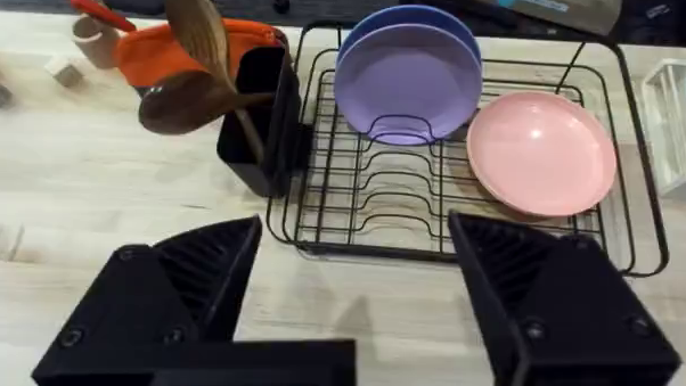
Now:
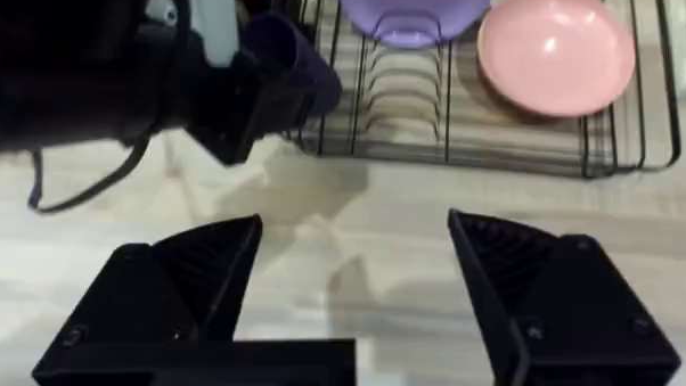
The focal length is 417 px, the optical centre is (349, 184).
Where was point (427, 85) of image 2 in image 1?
[421, 184]
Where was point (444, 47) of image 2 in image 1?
[436, 147]
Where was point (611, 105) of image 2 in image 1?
[598, 204]
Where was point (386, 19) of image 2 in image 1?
[380, 120]
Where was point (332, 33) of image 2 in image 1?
[329, 135]
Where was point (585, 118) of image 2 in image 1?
[574, 217]
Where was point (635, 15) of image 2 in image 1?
[612, 117]
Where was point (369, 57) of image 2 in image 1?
[364, 157]
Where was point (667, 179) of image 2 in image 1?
[660, 279]
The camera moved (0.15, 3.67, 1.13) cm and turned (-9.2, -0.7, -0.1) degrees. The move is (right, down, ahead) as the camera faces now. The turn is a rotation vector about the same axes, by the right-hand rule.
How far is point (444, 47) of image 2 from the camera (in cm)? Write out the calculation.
Same point in image 1: (436, 147)
Lens distortion: small
Without the rotation = (436, 147) rotated by (9.2, 0.7, 0.1) degrees = (444, 78)
Disparity in y = 78 - 47 = 31 px
Pixels from centre = 78 - 184 = -106 px
Depth = (focal length · move down - pixels from centre · move ahead) / disparity = (417 · 3.67 - (-106) · 1.13) / 31 = (1530.39 - (-119.78)) / 31 = 1650.17 / 31 = 53.2 cm
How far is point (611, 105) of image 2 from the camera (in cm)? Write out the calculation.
Same point in image 1: (598, 204)
Lens distortion: small
Without the rotation = (598, 204) rotated by (9.2, 0.7, 0.1) degrees = (606, 137)
Disparity in y = 137 - 105 = 32 px
Pixels from centre = 137 - 184 = -47 px
Depth = (focal length · move down - pixels from centre · move ahead) / disparity = (417 · 3.67 - (-47) · 1.13) / 32 = (1530.39 - (-53.11)) / 32 = 1583.5 / 32 = 49.5 cm
